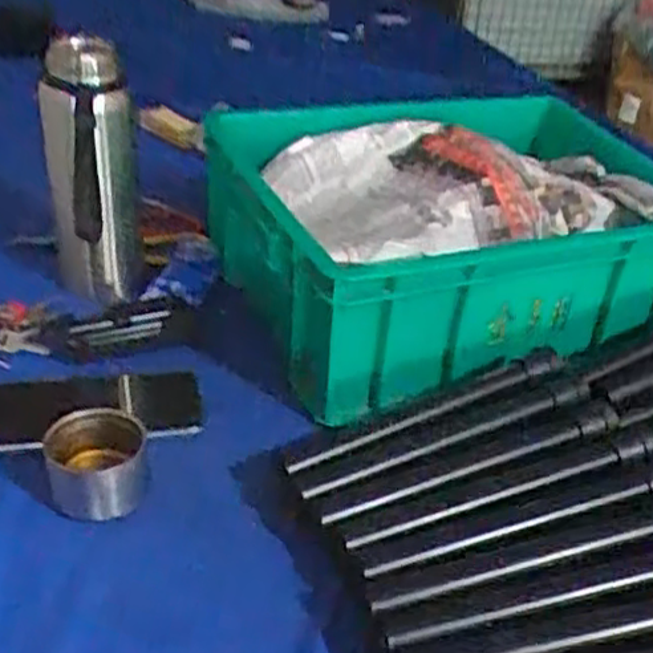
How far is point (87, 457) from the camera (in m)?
0.55
